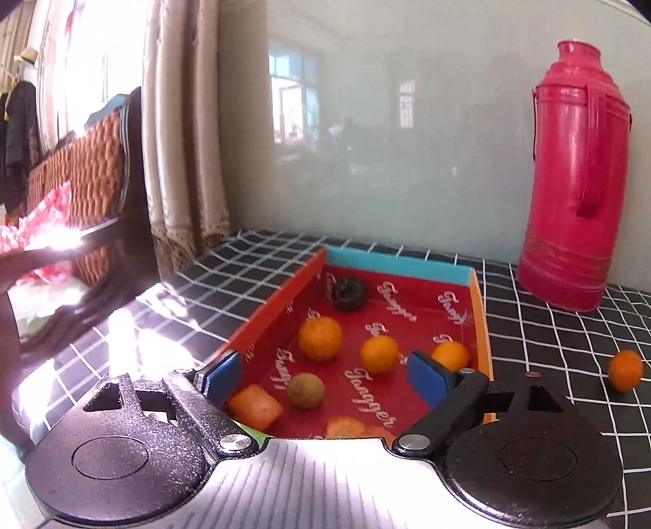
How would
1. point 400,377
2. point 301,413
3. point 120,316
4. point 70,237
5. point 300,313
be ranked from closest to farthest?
point 301,413
point 400,377
point 300,313
point 120,316
point 70,237

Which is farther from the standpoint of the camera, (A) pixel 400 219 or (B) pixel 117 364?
(A) pixel 400 219

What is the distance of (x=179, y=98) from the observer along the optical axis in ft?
1.508

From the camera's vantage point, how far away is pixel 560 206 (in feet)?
0.914

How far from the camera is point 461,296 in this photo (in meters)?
0.303

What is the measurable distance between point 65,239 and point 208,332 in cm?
43.4

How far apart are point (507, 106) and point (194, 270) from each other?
554 millimetres

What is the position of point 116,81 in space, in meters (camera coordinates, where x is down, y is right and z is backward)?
(-0.837, -0.877, -0.839)

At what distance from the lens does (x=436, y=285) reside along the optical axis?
1.019 ft

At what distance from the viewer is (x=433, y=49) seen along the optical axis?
1.194ft

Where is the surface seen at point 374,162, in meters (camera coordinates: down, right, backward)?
(-0.204, 0.086, -0.493)

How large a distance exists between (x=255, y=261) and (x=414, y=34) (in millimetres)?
467

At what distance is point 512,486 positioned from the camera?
0.040 m

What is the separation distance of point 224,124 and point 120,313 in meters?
0.468

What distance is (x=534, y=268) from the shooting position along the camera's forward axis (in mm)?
341

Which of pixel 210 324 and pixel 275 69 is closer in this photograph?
pixel 210 324

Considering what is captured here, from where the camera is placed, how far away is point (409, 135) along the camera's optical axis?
0.448 meters

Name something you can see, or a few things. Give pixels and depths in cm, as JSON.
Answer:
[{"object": "dark fruit", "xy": [348, 288], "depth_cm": 32.3}, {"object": "red box", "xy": [281, 299], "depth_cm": 25.8}, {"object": "small brownish fruit", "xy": [305, 391], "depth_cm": 20.2}]
